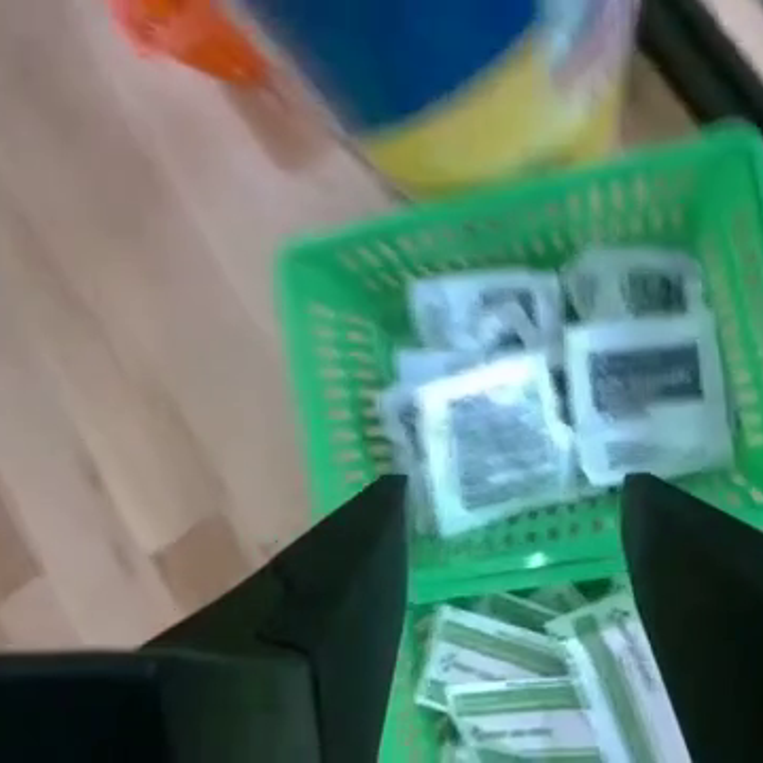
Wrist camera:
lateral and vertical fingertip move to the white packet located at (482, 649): Left: 4 millimeters and down: 103 millimeters.
